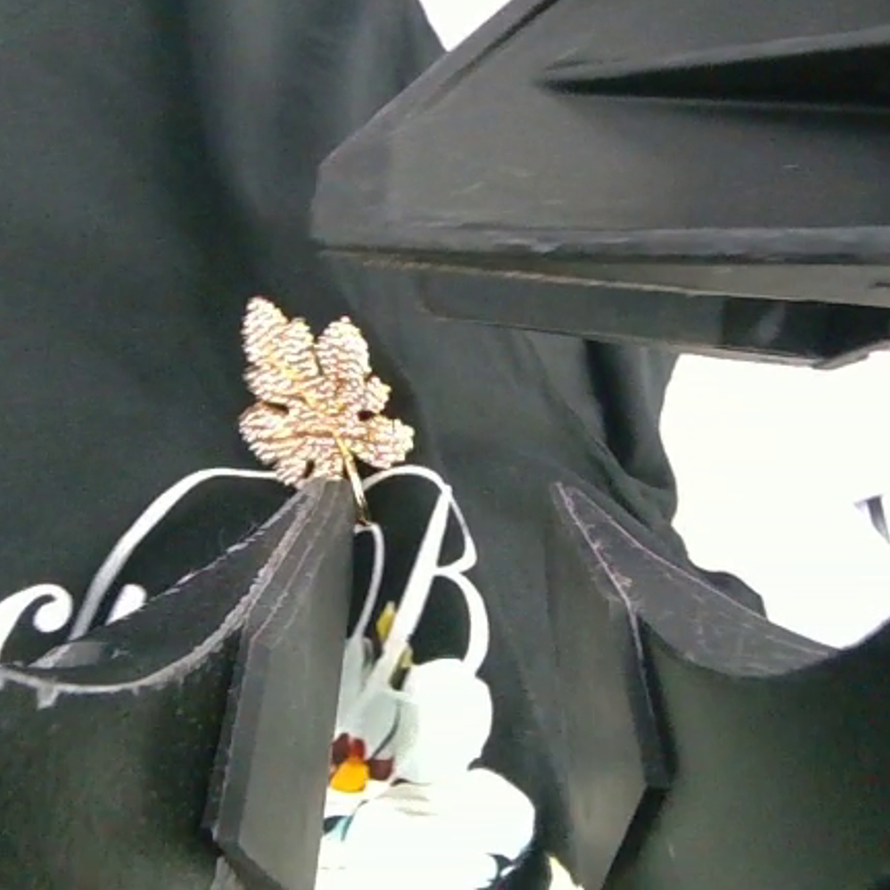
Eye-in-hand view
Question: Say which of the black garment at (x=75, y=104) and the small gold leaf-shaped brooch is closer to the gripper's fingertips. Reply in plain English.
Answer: That's the small gold leaf-shaped brooch.

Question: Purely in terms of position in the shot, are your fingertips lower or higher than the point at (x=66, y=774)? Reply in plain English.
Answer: The fingertips are higher in the shot.

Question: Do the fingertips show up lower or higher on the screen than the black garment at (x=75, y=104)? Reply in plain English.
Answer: In the photo, the fingertips appear lower than the black garment at (x=75, y=104).

